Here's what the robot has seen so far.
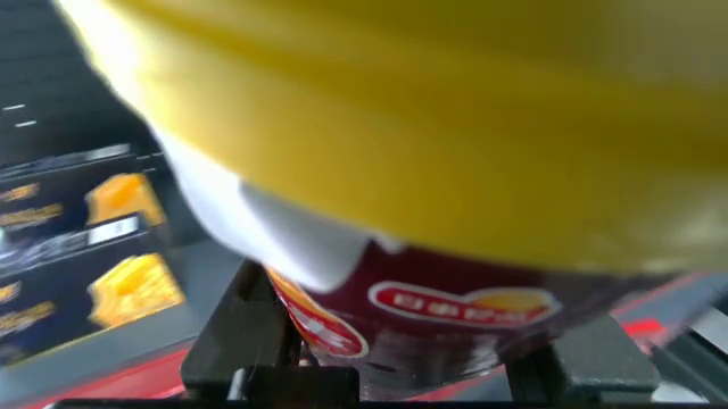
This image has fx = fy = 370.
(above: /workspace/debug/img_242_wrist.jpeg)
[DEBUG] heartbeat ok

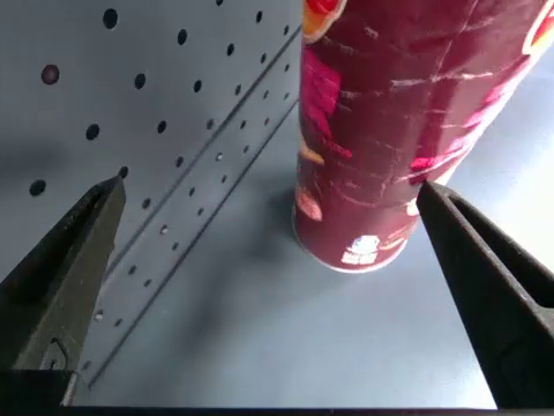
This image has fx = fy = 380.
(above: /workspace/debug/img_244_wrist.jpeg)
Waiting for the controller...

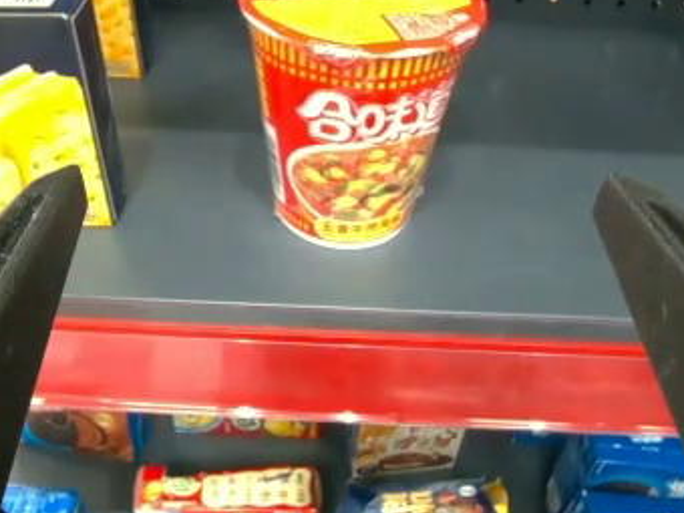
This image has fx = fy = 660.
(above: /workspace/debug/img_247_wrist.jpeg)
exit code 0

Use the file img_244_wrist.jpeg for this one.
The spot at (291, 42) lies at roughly 22 centimetres from the camera.
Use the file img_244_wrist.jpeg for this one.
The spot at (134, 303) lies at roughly 18 centimetres from the camera.
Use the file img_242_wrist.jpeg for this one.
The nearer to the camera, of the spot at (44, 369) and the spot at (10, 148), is the spot at (44, 369).
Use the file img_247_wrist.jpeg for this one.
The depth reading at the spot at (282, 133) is 25 centimetres.
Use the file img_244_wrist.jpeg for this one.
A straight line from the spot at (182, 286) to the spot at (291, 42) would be 15 centimetres long.
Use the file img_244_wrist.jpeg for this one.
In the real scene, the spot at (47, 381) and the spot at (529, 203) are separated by 24 centimetres, point to point.
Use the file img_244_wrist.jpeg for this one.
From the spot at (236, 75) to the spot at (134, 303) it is 12 centimetres.
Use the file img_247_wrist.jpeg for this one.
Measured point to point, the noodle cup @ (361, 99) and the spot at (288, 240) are 8 centimetres apart.
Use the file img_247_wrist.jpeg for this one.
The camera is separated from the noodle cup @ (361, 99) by 23 centimetres.
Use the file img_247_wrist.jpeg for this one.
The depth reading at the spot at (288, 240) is 29 centimetres.
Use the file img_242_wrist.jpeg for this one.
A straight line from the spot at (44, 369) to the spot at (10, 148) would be 24 centimetres long.
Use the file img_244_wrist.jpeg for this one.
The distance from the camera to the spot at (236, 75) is 18 centimetres.
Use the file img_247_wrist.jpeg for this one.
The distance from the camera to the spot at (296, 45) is 21 centimetres.
